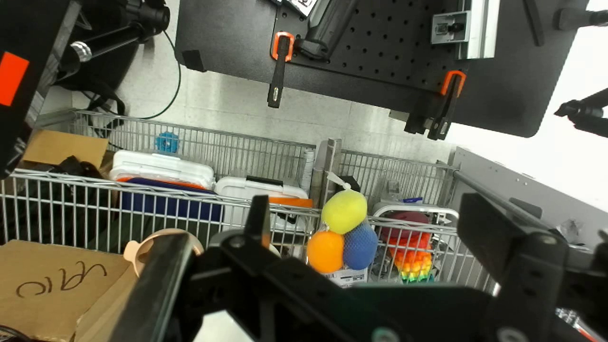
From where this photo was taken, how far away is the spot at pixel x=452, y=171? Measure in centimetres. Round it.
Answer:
124 centimetres
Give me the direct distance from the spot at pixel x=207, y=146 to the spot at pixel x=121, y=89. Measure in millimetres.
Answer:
365 millimetres
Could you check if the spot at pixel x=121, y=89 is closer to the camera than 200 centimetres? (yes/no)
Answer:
yes
